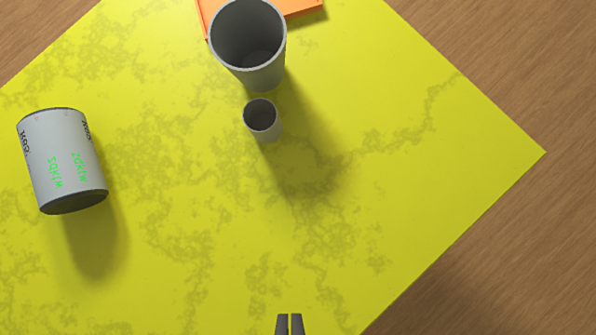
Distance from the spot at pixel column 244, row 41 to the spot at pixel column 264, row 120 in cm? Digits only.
9.8
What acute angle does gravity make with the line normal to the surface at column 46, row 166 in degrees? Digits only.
1
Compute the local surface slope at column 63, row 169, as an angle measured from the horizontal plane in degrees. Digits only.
24
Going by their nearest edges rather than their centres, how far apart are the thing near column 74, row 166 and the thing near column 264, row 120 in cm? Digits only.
18.1
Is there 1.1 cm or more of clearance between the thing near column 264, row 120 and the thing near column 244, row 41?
yes
